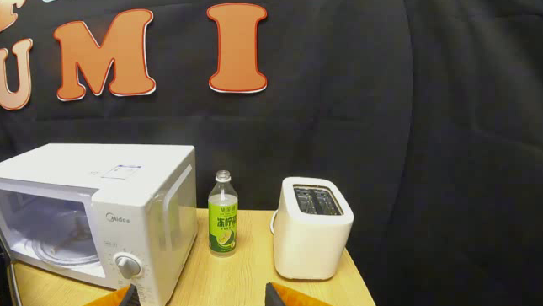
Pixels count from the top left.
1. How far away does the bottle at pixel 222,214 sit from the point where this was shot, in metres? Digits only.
0.525
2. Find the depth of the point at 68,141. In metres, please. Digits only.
0.740
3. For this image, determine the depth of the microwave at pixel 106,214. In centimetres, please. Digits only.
29.7
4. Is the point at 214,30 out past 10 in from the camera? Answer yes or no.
Yes
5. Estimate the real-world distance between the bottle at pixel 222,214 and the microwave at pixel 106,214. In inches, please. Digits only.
10.3
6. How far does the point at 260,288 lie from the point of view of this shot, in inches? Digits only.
17.7
